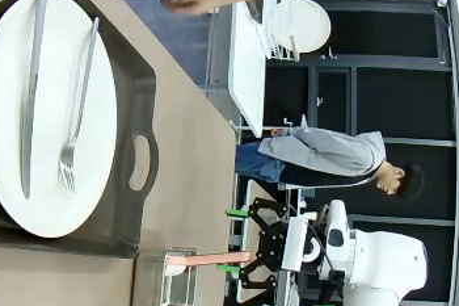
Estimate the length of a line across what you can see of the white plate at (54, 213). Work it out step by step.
True size ~ 23.8 cm
Opposite edges: (46, 7), (46, 237)
Apparent size = 237 - 7 = 230 px
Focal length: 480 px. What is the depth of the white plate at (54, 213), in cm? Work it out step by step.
Depth = focal length * true size / apparent size = 480 * 23.8 / 230 = 49.7 cm
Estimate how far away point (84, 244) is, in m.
0.571
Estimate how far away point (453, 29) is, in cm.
384.8
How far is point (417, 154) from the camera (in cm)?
401.4
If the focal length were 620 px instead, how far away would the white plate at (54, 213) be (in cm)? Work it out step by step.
Depth = focal length * true size / apparent size = 620 * 23.8 / 230 = 64.2 cm
